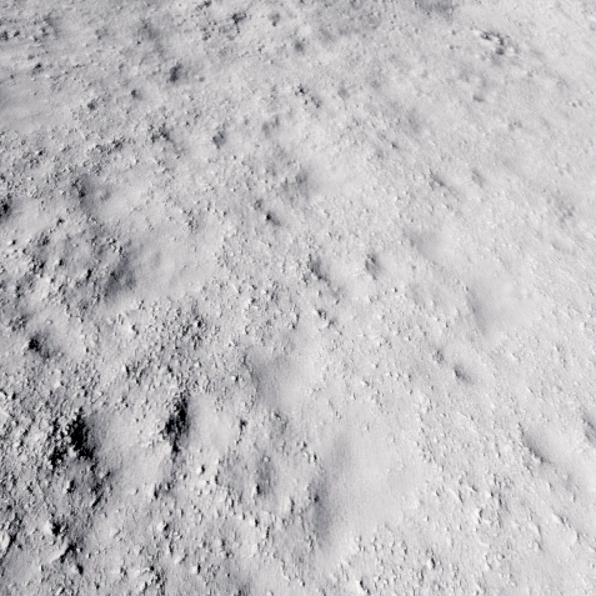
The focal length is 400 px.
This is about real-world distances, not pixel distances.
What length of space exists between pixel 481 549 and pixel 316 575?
2.04 m

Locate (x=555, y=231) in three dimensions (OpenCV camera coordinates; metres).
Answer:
(5.56, -1.44, 8.50)

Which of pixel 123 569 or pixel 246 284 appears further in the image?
pixel 246 284

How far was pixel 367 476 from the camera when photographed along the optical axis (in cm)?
515

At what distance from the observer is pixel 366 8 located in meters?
14.1

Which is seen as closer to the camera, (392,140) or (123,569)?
(123,569)

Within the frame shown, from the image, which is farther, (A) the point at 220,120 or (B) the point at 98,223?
(A) the point at 220,120

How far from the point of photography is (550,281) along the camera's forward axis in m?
7.65

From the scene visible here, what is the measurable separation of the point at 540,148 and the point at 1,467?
12677 mm

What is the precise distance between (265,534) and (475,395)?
3573mm

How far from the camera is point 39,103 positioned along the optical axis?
7290 mm

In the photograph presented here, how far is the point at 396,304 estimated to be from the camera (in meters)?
6.77

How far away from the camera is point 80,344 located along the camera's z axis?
5.21 m

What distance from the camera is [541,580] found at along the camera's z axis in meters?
4.79

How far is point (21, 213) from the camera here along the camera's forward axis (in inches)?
236

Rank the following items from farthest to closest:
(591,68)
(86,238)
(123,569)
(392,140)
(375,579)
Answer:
(591,68) > (392,140) > (86,238) > (375,579) > (123,569)

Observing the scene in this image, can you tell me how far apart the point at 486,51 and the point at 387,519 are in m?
15.3

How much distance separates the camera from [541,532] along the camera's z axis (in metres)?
5.08

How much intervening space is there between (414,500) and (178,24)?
11991mm

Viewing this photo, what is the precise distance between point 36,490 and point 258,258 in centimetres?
417

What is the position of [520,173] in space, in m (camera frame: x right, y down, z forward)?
(5.43, -3.06, 9.56)

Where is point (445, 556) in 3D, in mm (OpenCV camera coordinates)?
(1734, 3028, 4783)

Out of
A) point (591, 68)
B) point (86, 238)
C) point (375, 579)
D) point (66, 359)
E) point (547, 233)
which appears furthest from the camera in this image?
point (591, 68)
